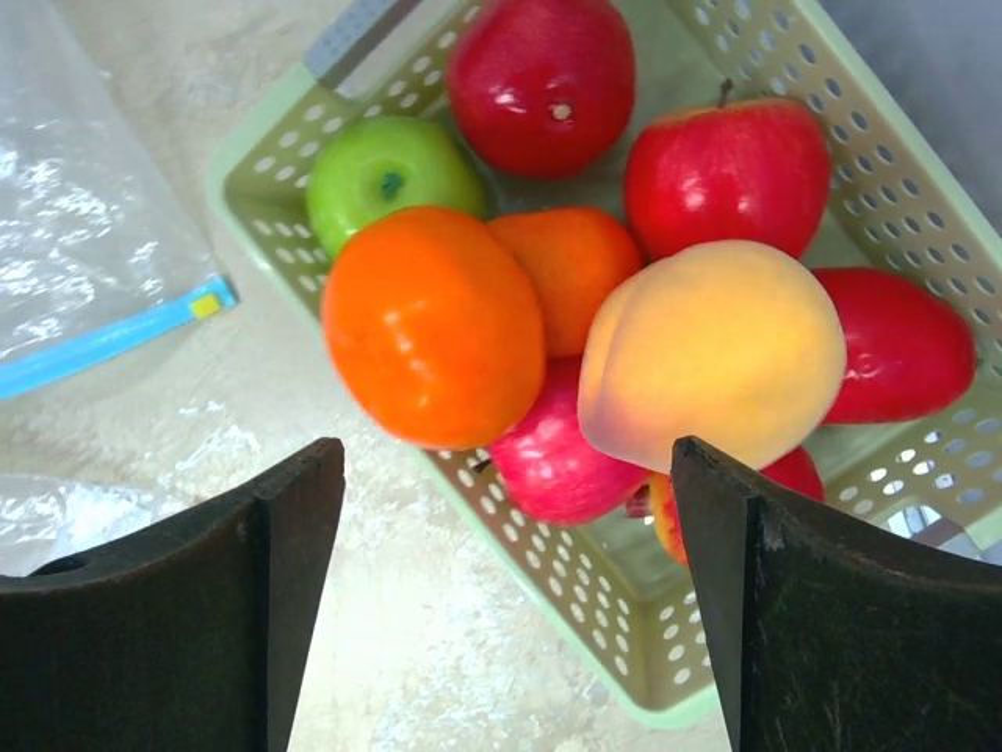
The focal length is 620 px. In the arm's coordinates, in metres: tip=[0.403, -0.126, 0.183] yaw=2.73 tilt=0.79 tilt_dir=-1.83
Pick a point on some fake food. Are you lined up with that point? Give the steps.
Fake food: pixel (713, 353)
Spot straight below the gripper: (538, 406)
Offset right in the image ≈ 0.054 m
Offset up in the image ≈ 0.021 m
Image right, in the arm's axes = (cos(yaw), sin(yaw)) = (cos(2.73), sin(2.73)) = (-0.916, 0.400)
Image up, in the arm's axes = (-sin(yaw), cos(yaw)) = (-0.400, -0.916)
Move = offset right · image right + offset up · image up = 0.054 · (-0.916, 0.400) + 0.021 · (-0.400, -0.916) = (-0.058, 0.002) m
Target = tip + move = (0.403, -0.126) + (-0.058, 0.002) = (0.345, -0.124) m
Length of the move = √((-0.058)² + 0.002²) = 0.058 m
Lined up (within 0.02 m)? 0.058 ≥ 0.02, so no
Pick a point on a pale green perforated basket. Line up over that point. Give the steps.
Pale green perforated basket: pixel (580, 611)
Spot straight below the gripper: (538, 406)
Offset right in the image ≈ 0.013 m
Offset up in the image ≈ -0.093 m
Image right, in the arm's axes = (cos(yaw), sin(yaw)) = (cos(2.73), sin(2.73)) = (-0.916, 0.400)
Image up, in the arm's axes = (-sin(yaw), cos(yaw)) = (-0.400, -0.916)
Move = offset right · image right + offset up · image up = 0.013 · (-0.916, 0.400) + (-0.093) · (-0.400, -0.916) = (0.025, 0.090) m
Target = tip + move = (0.403, -0.126) + (0.025, 0.090) = (0.428, -0.036) m
Length of the move = √(0.025² + 0.090²) = 0.093 m
Lined up before moving (within 0.02 m)? 0.093 ≥ 0.02, so no
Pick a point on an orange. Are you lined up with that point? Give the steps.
Orange: pixel (431, 321)
Spot straight below the gripper: (538, 406)
Offset right in the image ≈ -0.028 m
Offset up in the image ≈ 0.030 m
Image right, in the arm's axes = (cos(yaw), sin(yaw)) = (cos(2.73), sin(2.73)) = (-0.916, 0.400)
Image up, in the arm's axes = (-sin(yaw), cos(yaw)) = (-0.400, -0.916)
Move = offset right · image right + offset up · image up = -0.028 · (-0.916, 0.400) + 0.030 · (-0.400, -0.916) = (0.014, -0.039) m
Target = tip + move = (0.403, -0.126) + (0.014, -0.039) = (0.417, -0.165) m
Length of the move = √(0.014² + (-0.039)²) = 0.041 m
Lined up (within 0.02 m)? 0.041 ≥ 0.02, so no
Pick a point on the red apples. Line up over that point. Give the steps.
Red apples: pixel (728, 173)
Spot straight below the gripper: (538, 406)
Offset right in the image ≈ 0.065 m
Offset up in the image ≈ 0.082 m
Image right, in the arm's axes = (cos(yaw), sin(yaw)) = (cos(2.73), sin(2.73)) = (-0.916, 0.400)
Image up, in the arm's axes = (-sin(yaw), cos(yaw)) = (-0.400, -0.916)
Move = offset right · image right + offset up · image up = 0.065 · (-0.916, 0.400) + 0.082 · (-0.400, -0.916) = (-0.092, -0.049) m
Target = tip + move = (0.403, -0.126) + (-0.092, -0.049) = (0.311, -0.175) m
Length of the move = √((-0.092)² + (-0.049)²) = 0.104 m
Lined up before moving (within 0.02 m)? 0.104 ≥ 0.02, so no
